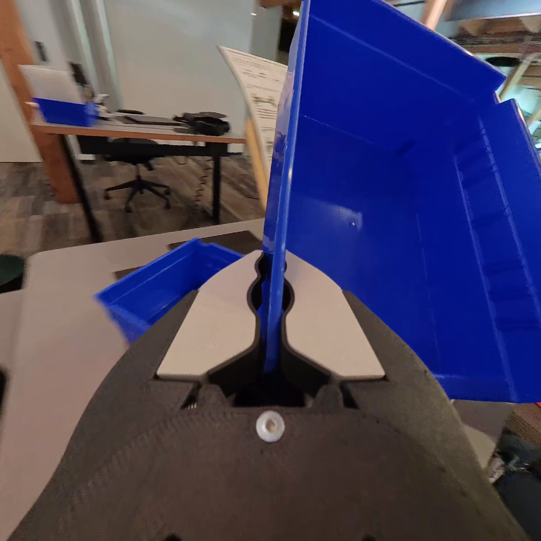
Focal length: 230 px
**The office chair seen at [137, 170] is how far from the camera?**
92.2 inches

**Let me know the depth of the large blue bin seen at [395, 219].**
10.1 inches

**Estimate the camera's range to the spot at [33, 403].**
11.4 inches

**So how far away from us is the spot at [389, 17] in this picture?**
7.5 inches

**Where along the depth axis is the spot at [273, 242], counting from the camera?**
4.4 inches

**Please report the distance between the lens and the spot at [468, 167].**
9.1 inches

